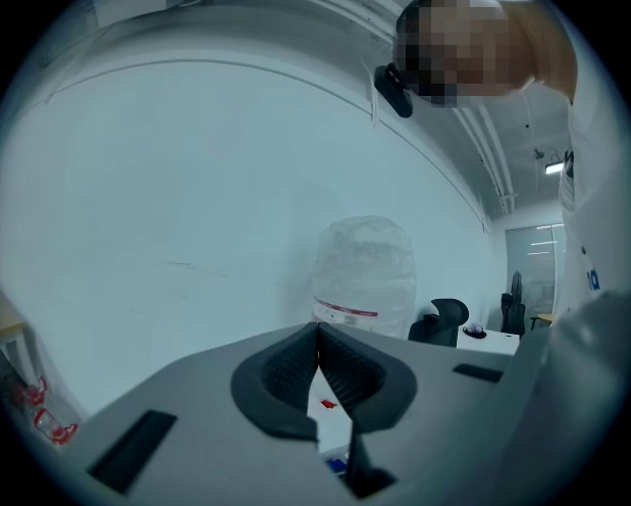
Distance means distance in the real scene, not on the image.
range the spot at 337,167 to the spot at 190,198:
50.5 centimetres
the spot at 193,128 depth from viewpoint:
32.8 centimetres
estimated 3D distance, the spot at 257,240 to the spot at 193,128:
44.4 centimetres
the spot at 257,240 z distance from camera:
40.9 centimetres
